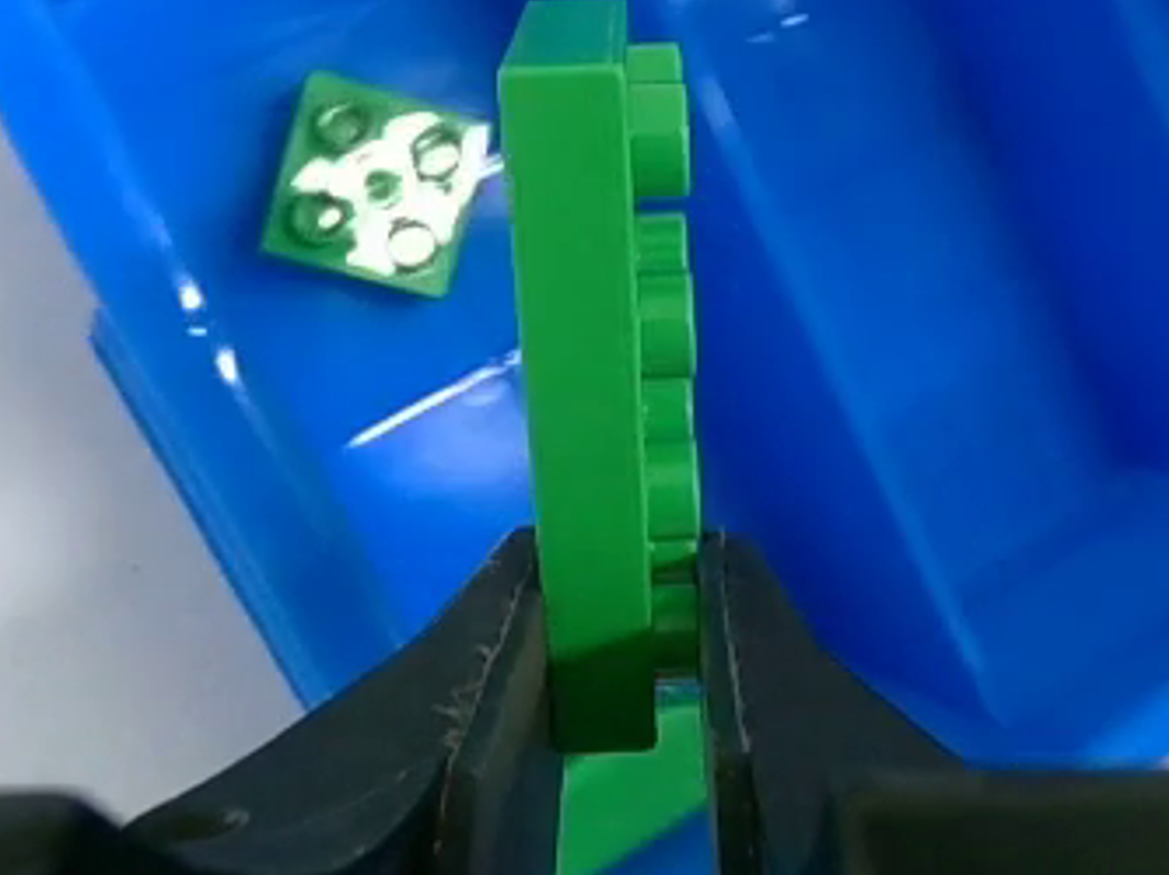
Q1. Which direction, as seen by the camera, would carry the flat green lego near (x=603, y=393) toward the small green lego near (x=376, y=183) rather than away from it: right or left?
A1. Left

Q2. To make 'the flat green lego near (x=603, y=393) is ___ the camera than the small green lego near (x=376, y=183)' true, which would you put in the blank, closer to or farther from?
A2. Closer to

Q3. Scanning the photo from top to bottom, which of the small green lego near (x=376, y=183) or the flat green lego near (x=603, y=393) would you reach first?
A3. The small green lego

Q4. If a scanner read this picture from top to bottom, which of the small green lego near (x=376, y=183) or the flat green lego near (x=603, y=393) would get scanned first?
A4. The small green lego

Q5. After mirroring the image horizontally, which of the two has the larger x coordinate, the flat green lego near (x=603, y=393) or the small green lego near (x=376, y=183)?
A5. The small green lego

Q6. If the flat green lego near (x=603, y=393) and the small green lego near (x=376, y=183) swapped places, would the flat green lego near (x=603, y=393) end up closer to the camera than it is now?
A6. No

